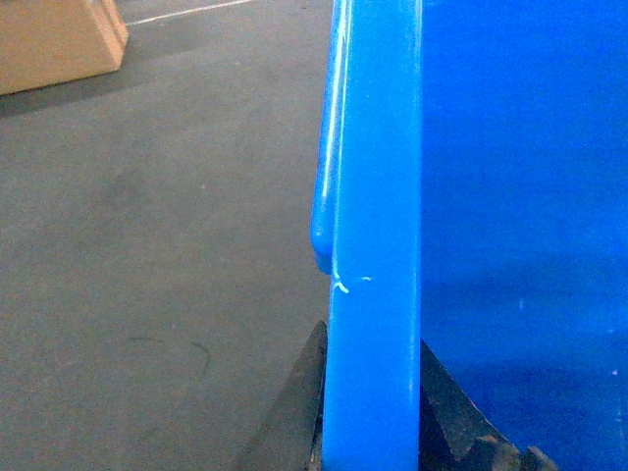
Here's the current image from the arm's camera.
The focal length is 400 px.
**Question:** As seen in the photo, which lies farther from the camera: the grey floor near (158, 246) or the point at (177, 134)?
**Answer:** point at (177, 134)

**Question:** The point at (123, 248) — depth? [cm] Leave out the unit.
**Answer:** 52.4

**Question:** Please tell me the depth of the point at (497, 229) as seen from the camera. [cm] Leave out the unit.
**Answer:** 22.3

**Question:** I want to know how far the point at (397, 41) is from the grey floor near (158, 246). [cm] Leave out the unit.
**Answer:** 49.5

